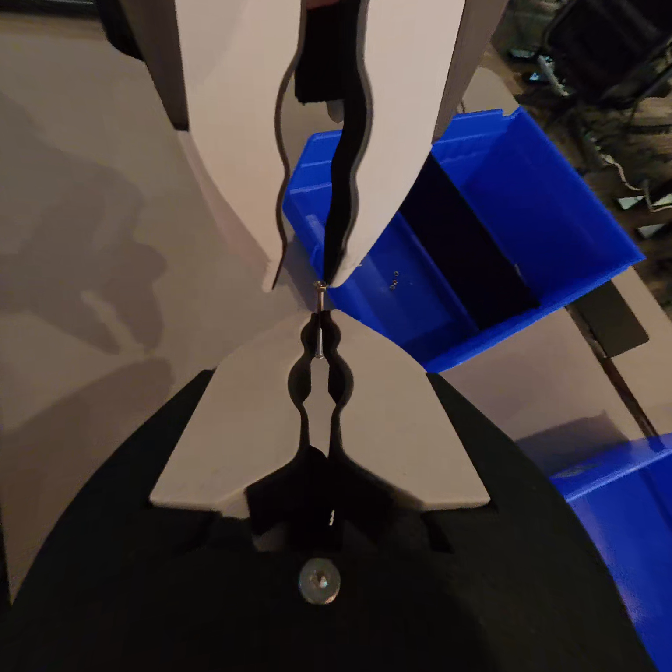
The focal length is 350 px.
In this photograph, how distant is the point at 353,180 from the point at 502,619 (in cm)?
10.2

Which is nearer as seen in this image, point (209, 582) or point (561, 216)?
point (209, 582)

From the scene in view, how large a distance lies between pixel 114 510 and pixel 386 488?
0.162 feet

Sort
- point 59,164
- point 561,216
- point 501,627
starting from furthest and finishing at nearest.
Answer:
point 561,216 > point 59,164 > point 501,627

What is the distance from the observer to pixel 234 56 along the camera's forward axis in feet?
0.254

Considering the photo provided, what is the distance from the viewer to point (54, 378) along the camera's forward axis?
247 mm

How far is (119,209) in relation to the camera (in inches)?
12.37

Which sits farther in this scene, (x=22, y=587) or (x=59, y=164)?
(x=59, y=164)

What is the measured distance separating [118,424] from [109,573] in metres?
0.235

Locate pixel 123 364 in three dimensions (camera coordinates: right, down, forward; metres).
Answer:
(-0.166, 0.022, 0.266)

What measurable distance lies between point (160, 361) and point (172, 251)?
106 millimetres

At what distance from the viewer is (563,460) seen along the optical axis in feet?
1.203

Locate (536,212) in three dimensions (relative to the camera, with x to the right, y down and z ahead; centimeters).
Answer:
(23.2, -14.4, 42.5)

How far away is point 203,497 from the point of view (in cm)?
6.3

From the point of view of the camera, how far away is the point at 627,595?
0.330 metres

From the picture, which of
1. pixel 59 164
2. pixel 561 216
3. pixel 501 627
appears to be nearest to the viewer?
pixel 501 627

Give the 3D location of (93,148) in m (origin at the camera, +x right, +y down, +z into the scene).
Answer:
(-0.234, -0.180, 0.329)

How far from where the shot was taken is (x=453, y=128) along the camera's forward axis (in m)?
0.370

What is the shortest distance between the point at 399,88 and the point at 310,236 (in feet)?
0.734

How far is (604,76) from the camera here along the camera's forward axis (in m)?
1.593

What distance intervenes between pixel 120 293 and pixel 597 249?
1.552 feet

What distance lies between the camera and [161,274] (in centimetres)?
30.4
